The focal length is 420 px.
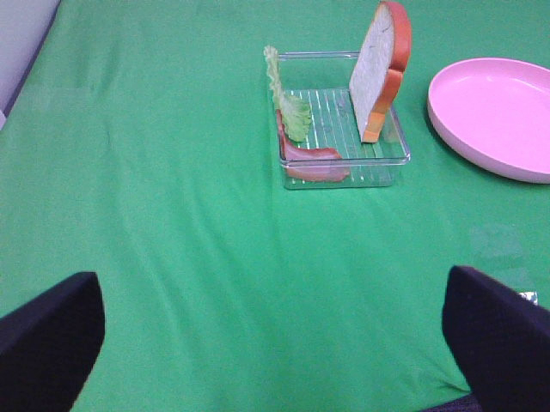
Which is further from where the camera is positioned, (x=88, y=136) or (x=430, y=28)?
(x=430, y=28)

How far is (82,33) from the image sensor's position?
64.7 centimetres

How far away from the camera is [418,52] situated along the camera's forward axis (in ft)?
2.072

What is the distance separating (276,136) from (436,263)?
9.02 inches

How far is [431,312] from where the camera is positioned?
1.245 ft

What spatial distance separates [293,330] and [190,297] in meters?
0.097

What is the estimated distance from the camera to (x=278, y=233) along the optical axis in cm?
42.7

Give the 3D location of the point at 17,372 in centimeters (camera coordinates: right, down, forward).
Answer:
(-4.9, 3.6, 8.2)

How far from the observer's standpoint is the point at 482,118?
0.535 m

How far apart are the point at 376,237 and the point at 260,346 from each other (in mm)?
158

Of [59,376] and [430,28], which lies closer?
[59,376]

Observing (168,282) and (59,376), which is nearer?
(59,376)

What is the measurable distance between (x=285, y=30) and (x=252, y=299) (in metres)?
0.450

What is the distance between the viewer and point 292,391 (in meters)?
0.336

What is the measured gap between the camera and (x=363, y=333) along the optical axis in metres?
0.366

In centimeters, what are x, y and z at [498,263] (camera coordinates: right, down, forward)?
(21.7, 7.3, 41.1)

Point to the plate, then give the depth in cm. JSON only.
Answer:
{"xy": [498, 120], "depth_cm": 53.2}

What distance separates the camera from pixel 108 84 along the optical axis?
22.52 inches
